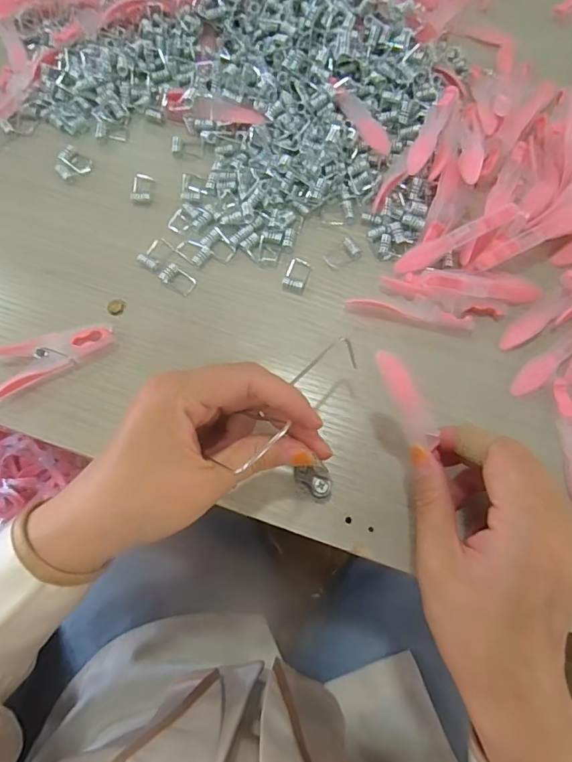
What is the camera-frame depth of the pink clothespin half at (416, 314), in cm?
30.7
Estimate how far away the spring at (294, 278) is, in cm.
32.2
